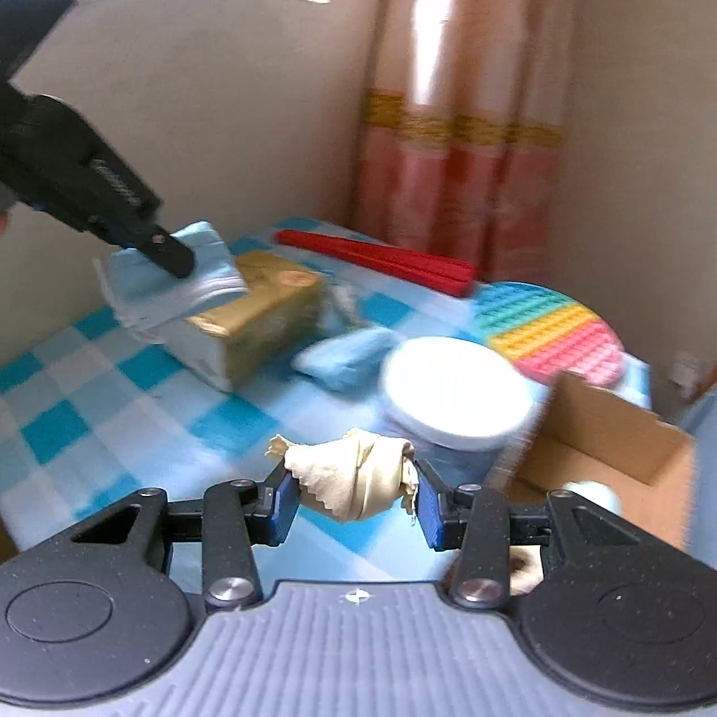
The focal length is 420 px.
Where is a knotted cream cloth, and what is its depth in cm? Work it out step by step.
Location: (351, 477)
Edges: (297, 480), (415, 469)
Size in the image = sqrt((415 - 297)^2 + (480 - 469)^2) = 119 px
Actual size: about 3.5 cm
Depth = focal length * actual size / size in the image = 420 * 3.5 / 119 = 12.4 cm
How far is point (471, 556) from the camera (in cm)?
6.6
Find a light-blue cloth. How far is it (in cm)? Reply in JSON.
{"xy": [146, 299], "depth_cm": 21.2}
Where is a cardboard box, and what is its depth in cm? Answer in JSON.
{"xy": [225, 342], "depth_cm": 30.9}
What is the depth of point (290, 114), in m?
0.519
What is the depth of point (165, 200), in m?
0.428
